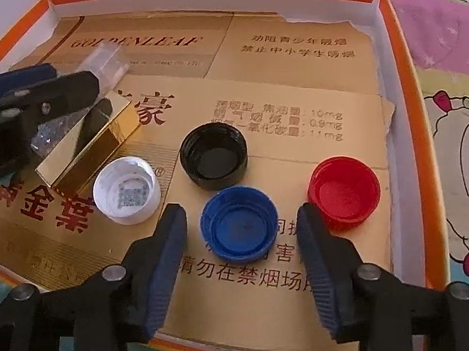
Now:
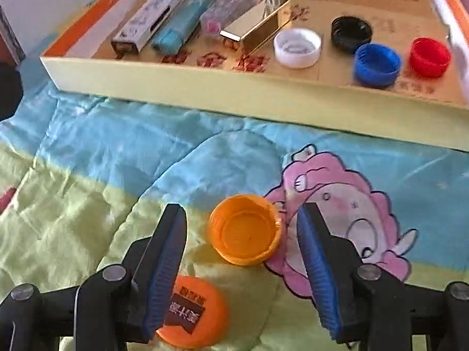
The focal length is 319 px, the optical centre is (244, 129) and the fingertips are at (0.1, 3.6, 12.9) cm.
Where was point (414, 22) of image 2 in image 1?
[337, 105]
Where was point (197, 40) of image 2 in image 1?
[27, 167]
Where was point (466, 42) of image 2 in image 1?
[412, 144]
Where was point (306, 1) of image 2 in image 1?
[173, 83]
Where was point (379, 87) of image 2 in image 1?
[241, 266]
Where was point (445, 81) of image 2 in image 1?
[369, 228]
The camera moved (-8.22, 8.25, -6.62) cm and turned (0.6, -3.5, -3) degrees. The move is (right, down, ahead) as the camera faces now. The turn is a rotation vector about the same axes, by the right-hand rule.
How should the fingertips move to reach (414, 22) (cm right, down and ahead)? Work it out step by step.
Match in image 1: (337, 105)
Lens distortion: too large to triangulate
Estimated depth: about 23.1 cm
Right of the camera: about 14.4 cm
Down from the camera: about -9.1 cm
Offset = (right, down, depth) - fingertips = (14.4, -9.1, 23.1) - (0.1, 3.6, 12.9) = (14.3, -12.7, 10.2) cm
If I closed now, would that point be between the fingertips? no
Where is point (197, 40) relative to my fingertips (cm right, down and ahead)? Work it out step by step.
Match in image 1: (27, 167)
Lens distortion: too large to triangulate
Estimated depth: about 23.4 cm
Right of the camera: about -3.6 cm
Down from the camera: about -6.8 cm
Offset = (right, down, depth) - fingertips = (-3.6, -6.8, 23.4) - (0.1, 3.6, 12.9) = (-3.7, -10.4, 10.5) cm
If I closed now, would that point be between the fingertips? no
